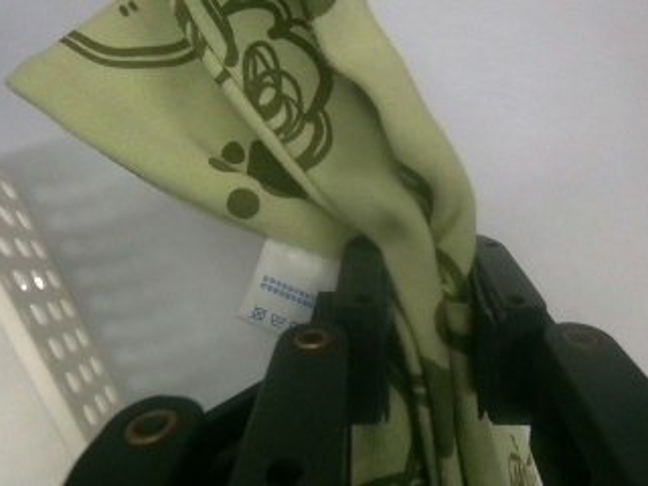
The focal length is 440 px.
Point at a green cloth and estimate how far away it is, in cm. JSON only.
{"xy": [246, 98], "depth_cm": 9.5}
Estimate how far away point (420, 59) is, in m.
0.260
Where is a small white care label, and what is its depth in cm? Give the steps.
Position in the image: (294, 274)
Endpoints: (275, 330), (304, 252)
Size in pixels = sqrt((304 - 275)^2 + (330 - 252)^2) = 83 px
Real size ≈ 2.3 cm
Depth = focal length * real size / size in pixels = 440 * 2.3 / 83 = 12.2 cm
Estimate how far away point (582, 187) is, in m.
0.295
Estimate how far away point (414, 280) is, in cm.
9.1
